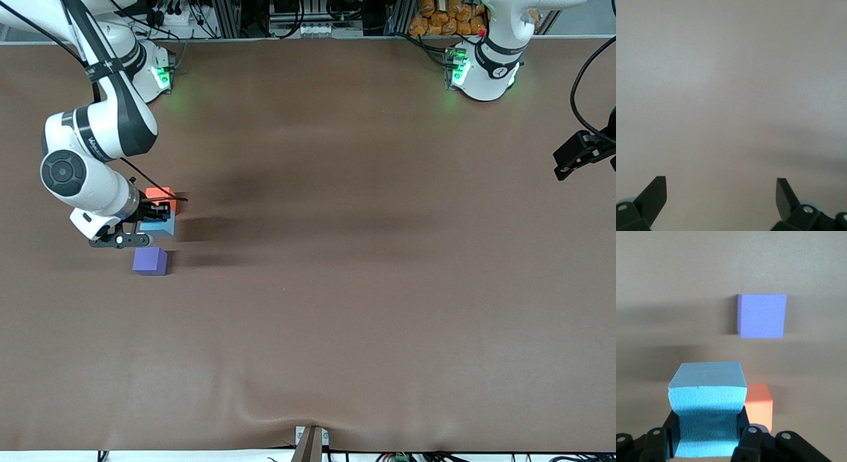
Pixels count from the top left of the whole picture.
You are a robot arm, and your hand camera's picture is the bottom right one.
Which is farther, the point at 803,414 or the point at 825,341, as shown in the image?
the point at 803,414

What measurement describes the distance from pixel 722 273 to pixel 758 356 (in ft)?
0.50

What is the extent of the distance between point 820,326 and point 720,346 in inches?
6.77

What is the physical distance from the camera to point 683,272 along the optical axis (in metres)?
0.28

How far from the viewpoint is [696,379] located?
0.482ft

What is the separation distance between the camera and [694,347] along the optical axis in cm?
31.9

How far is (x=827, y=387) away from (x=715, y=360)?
218 mm

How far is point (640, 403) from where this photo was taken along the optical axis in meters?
0.35

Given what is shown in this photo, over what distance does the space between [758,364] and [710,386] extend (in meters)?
0.21

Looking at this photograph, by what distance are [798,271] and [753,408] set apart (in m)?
0.23

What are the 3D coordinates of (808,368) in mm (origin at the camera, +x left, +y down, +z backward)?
(-138, 39, -342)

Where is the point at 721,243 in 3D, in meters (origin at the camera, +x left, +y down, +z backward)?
(0.015, -0.153, -0.274)

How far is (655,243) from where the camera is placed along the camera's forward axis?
26.8cm

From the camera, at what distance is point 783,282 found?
0.969 feet

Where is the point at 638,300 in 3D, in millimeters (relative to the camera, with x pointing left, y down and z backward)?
(149, -74, -290)

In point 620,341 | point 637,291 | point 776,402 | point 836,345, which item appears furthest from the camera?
point 776,402

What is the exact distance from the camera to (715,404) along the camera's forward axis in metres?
0.14

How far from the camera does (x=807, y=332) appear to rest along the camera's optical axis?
0.32 m

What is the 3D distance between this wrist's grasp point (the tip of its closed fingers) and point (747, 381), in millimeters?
187

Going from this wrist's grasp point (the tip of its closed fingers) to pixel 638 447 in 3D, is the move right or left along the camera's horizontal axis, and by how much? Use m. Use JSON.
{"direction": "left", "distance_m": 0.035}

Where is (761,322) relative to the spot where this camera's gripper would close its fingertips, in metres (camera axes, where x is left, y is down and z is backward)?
(-0.059, -0.093, -0.088)

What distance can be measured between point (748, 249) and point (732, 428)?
249 millimetres

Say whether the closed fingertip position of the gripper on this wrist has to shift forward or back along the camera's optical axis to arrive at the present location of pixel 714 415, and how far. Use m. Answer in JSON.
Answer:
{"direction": "back", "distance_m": 0.021}

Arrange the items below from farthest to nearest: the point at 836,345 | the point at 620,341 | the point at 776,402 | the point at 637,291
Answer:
1. the point at 776,402
2. the point at 836,345
3. the point at 620,341
4. the point at 637,291

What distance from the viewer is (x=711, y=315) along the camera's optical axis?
0.998 ft

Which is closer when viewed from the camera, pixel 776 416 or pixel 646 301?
pixel 646 301
